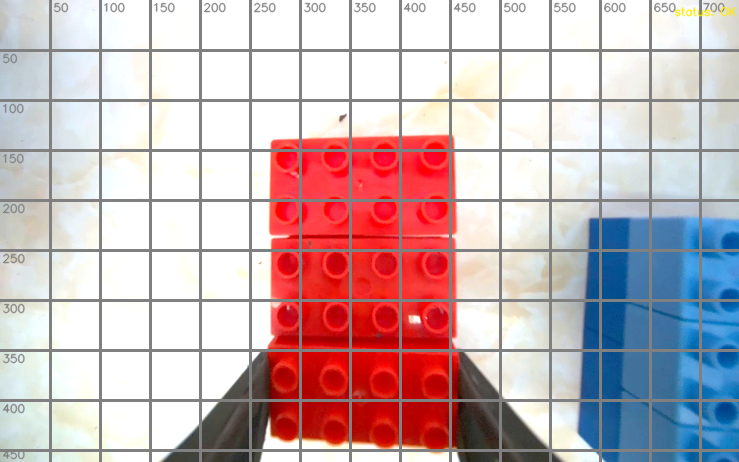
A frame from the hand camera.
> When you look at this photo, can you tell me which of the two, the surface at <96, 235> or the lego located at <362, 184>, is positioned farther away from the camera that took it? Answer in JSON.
{"result": "surface at <96, 235>"}
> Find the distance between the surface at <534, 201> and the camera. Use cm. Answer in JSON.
{"result_cm": 12.5}
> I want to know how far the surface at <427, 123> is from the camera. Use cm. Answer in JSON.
{"result_cm": 12.7}
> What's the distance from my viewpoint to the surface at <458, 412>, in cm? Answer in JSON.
{"result_cm": 8.2}
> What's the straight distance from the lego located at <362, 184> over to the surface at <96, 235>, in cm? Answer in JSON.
{"result_cm": 14.6}
